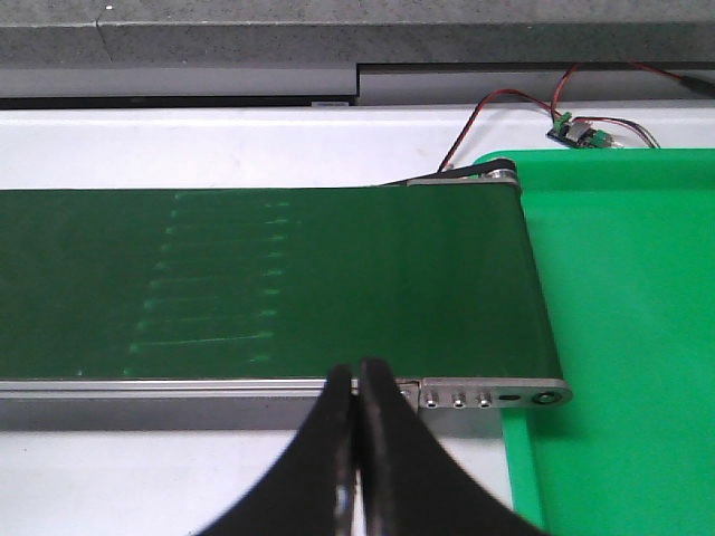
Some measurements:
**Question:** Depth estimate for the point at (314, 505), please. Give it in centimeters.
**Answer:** Looks like 6.6 centimeters.

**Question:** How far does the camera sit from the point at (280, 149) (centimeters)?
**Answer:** 51.9 centimeters.

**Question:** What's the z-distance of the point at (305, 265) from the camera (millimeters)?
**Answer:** Roughly 347 millimeters from the viewpoint.

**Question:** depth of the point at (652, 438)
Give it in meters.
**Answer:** Estimated at 0.333 meters.

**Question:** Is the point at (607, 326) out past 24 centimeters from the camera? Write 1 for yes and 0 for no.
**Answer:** 1

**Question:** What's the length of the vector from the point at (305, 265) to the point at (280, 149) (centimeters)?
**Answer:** The distance is about 20.6 centimeters.

